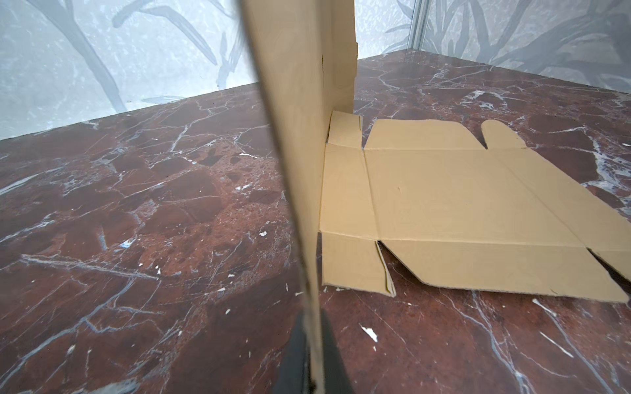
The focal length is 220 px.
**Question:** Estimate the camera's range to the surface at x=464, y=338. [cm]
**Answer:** 13.4

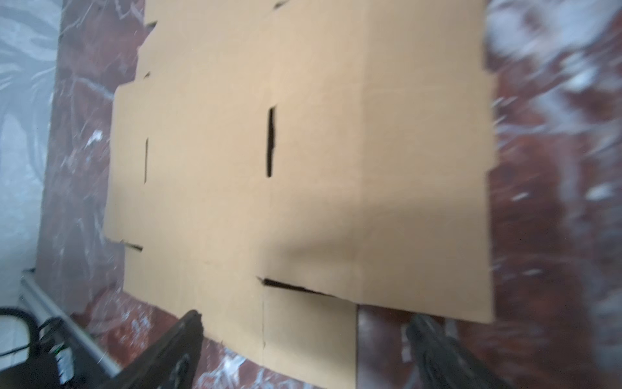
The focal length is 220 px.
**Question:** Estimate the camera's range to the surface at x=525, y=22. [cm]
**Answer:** 8.7

